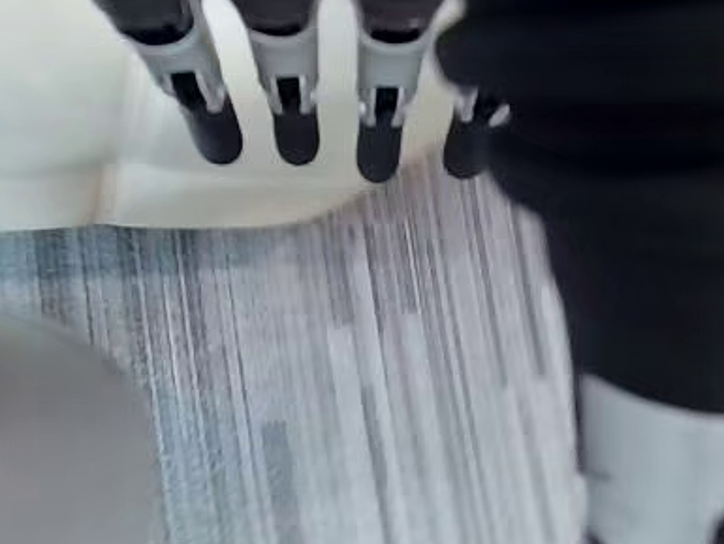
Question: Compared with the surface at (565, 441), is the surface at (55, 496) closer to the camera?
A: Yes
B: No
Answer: A: Yes

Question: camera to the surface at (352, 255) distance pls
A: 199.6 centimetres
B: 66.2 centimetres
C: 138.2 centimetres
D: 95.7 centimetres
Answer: B: 66.2 centimetres

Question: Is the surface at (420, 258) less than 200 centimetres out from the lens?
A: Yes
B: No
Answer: A: Yes

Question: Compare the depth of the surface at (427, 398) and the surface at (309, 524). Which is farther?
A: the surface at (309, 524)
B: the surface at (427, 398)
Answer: B: the surface at (427, 398)

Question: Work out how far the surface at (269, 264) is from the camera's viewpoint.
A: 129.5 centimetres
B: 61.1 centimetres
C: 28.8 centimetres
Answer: B: 61.1 centimetres

